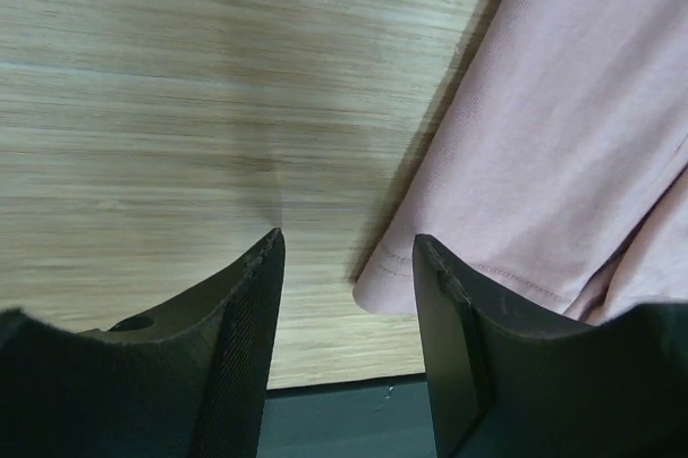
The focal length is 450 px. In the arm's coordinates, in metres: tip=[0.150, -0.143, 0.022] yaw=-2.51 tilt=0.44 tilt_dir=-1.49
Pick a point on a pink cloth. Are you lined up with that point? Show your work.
Pink cloth: pixel (570, 175)
Going straight down, the gripper lands at: (343, 223)
Error right in the image ≈ 0.092 m
Error up in the image ≈ 0.009 m
Image right, in the arm's axes = (cos(yaw), sin(yaw)) = (cos(-2.51), sin(-2.51)) = (-0.807, -0.590)
Image up, in the arm's axes = (-sin(yaw), cos(yaw)) = (0.590, -0.807)
Move = error right · image right + error up · image up = 0.092 · (-0.807, -0.590) + 0.009 · (0.590, -0.807) = (-0.069, -0.062) m
Goal = tip + move = (0.150, -0.143) + (-0.069, -0.062) = (0.081, -0.205) m
Length of the move = √((-0.069)² + (-0.062)²) = 0.093 m
Lined up (within 0.02 m)? 0.093 ≥ 0.02, so no
